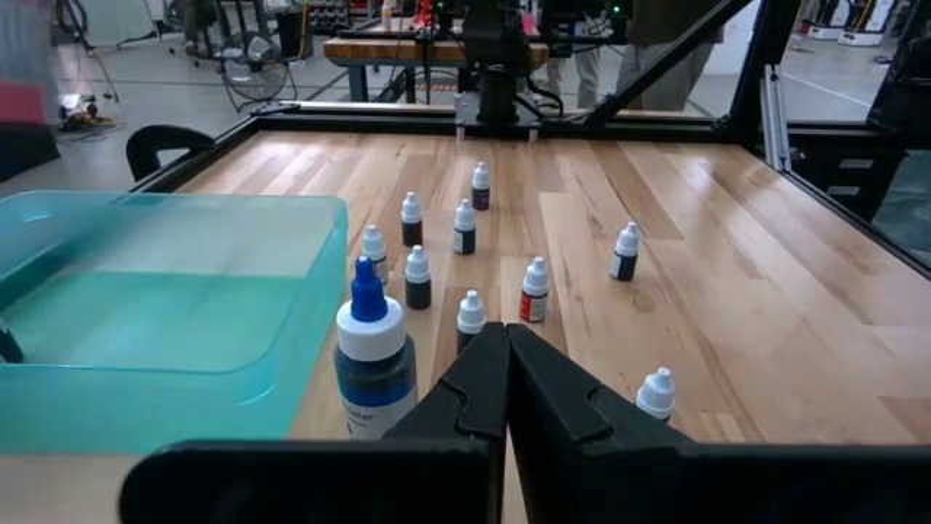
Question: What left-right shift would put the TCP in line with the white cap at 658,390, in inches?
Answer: right: 3.3 in

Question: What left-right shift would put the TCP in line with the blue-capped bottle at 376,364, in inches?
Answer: left: 1.9 in

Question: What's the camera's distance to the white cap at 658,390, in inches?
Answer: about 9.2 in

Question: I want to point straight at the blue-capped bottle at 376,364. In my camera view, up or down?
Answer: down

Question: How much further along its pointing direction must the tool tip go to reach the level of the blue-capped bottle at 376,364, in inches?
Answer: about 2.6 in

